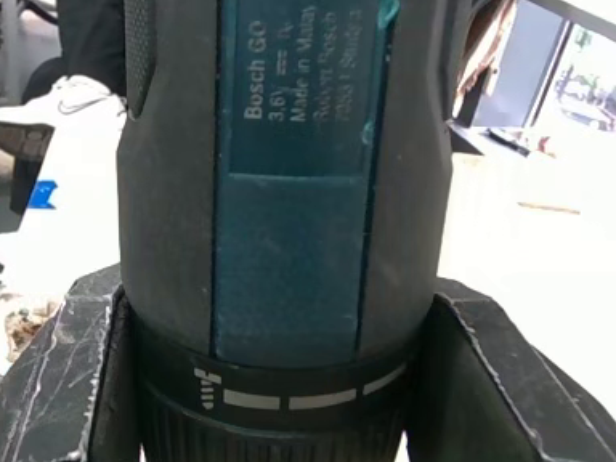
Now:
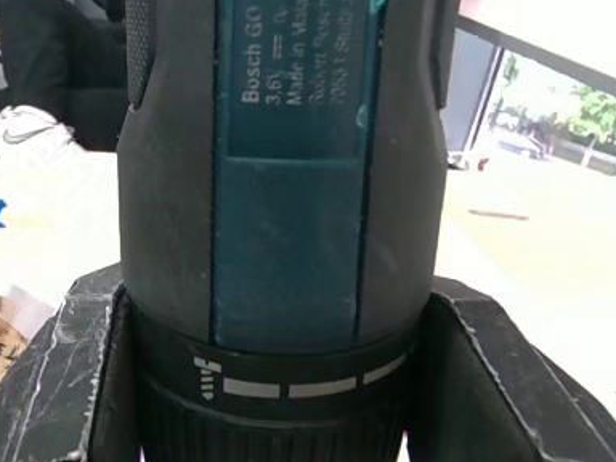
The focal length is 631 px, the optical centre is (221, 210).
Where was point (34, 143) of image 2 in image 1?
[88, 114]
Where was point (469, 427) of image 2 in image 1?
on the gripper
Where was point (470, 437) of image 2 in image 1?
on the gripper
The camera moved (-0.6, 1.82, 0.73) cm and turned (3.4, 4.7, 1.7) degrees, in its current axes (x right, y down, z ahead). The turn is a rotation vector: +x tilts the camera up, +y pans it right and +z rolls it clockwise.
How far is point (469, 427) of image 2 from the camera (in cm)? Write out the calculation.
Match in image 1: it moves with the camera, so can't triangulate
Depth ≈ 6.7 cm
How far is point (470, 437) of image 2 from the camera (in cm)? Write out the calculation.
Match in image 1: it moves with the camera, so can't triangulate
Depth ≈ 6.7 cm
